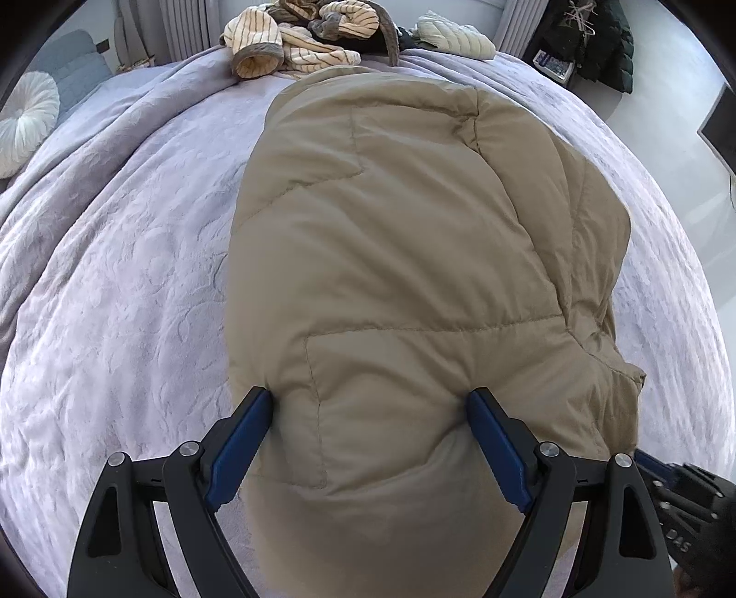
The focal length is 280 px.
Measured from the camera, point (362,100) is 144 mm away.
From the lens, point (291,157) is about 144 mm away.
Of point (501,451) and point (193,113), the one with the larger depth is point (193,113).
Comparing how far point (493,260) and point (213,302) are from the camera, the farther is point (213,302).
